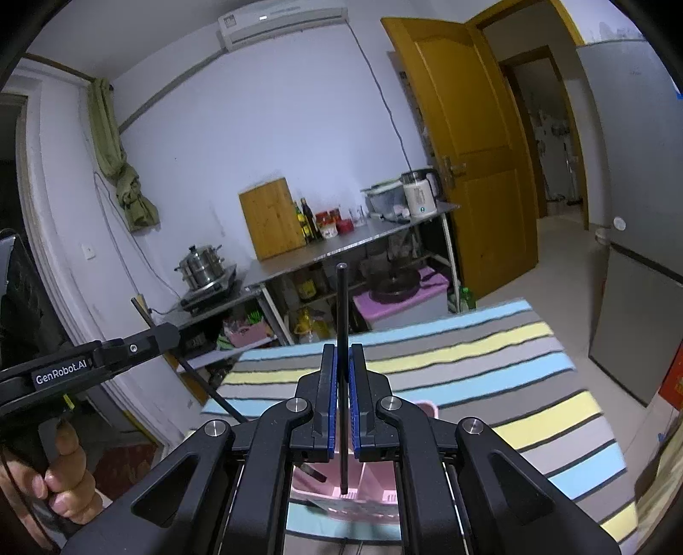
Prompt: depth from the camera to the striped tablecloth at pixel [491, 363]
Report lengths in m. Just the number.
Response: 0.376

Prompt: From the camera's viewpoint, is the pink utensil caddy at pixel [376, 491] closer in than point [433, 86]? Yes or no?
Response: Yes

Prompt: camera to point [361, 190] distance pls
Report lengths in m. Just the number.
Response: 1.491

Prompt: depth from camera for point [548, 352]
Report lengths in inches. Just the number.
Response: 13.0

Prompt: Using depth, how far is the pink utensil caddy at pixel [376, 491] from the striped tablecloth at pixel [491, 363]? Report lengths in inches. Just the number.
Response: 11.2

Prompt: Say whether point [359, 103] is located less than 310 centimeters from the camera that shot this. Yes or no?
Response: Yes

